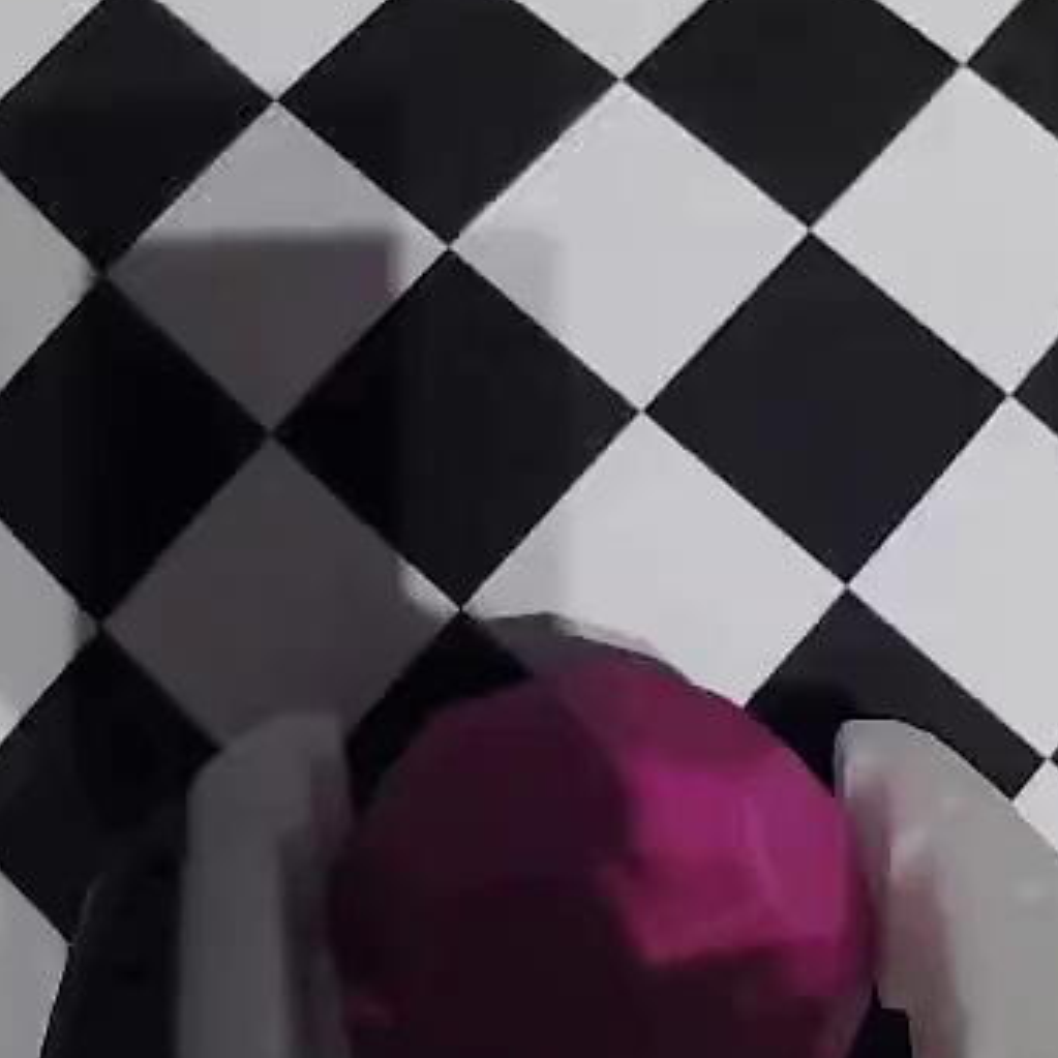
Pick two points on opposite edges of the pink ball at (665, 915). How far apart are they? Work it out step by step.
Physical span ≈ 3.4 cm
Edge pixels: (349, 1021), (855, 852)
Span in the image = √((855 - 349)² + (1021 - 852)²) = 533 px
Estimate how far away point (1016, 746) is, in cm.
12.4
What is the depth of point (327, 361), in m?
0.130
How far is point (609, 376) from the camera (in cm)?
13.0
